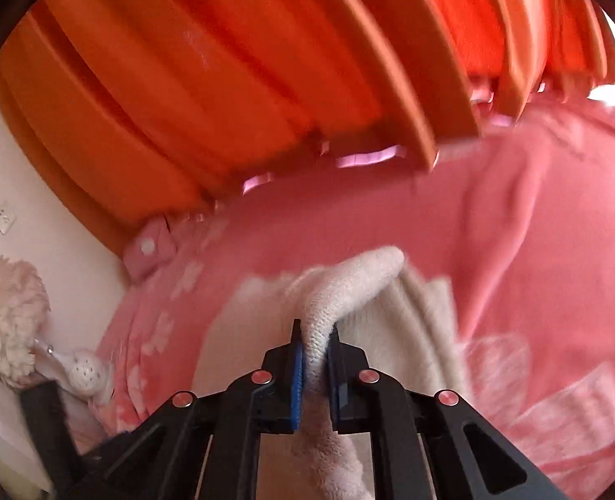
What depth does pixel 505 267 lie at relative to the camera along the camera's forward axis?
21.9 centimetres

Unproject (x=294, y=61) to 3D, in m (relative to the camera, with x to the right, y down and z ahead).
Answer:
(-0.028, -0.349, 0.378)

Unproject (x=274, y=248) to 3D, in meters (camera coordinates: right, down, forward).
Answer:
(-0.058, -0.002, 0.457)

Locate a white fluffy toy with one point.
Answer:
(11,313)

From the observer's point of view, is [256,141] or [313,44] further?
[256,141]

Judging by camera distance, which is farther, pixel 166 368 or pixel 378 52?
pixel 166 368

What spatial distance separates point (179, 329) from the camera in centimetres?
43.6

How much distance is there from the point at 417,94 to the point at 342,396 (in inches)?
18.81

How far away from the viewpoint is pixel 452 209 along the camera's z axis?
0.311 meters

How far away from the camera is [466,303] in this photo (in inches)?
8.72

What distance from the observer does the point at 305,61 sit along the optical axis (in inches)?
14.69

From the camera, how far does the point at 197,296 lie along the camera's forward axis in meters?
0.485

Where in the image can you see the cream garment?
(347, 284)

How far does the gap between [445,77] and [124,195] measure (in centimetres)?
82.2

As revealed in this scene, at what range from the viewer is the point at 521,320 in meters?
0.176

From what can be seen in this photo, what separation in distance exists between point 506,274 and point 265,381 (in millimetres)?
267

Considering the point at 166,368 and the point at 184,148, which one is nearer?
the point at 166,368

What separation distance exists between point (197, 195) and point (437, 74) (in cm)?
64.9

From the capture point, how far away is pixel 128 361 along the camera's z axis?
1.493 feet
